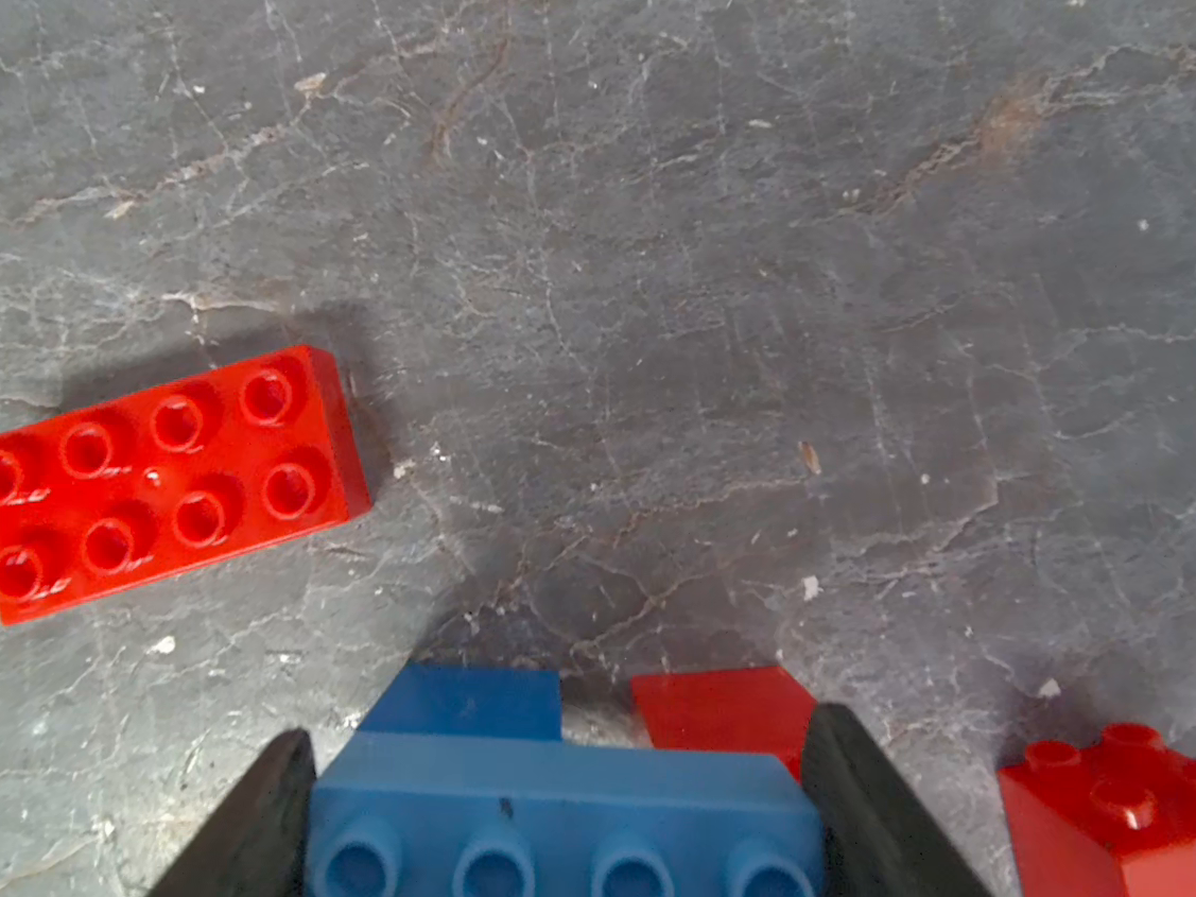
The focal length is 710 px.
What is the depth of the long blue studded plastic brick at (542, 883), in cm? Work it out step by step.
Physical size ≈ 5.6 cm
Endpoints: (307, 883), (820, 883)
Size in pixels = 820 - 307 = 513 px
Distance from the camera = focal length × physical size / size in pixels = 710 × 5.6 / 513 = 7.8 cm
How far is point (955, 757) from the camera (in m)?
0.147
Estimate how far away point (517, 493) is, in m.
0.149
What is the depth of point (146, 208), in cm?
15.1
